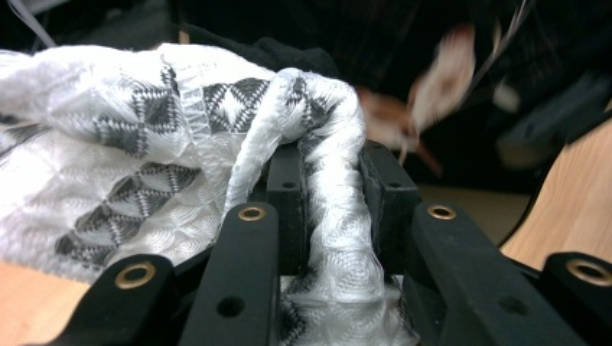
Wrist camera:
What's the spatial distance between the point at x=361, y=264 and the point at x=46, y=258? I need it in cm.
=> 9.6cm
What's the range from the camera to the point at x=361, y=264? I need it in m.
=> 0.079m
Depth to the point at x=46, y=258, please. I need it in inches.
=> 3.8in
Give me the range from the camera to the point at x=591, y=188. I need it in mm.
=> 265mm
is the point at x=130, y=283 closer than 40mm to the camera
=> No
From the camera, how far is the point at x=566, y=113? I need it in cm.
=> 11.5cm
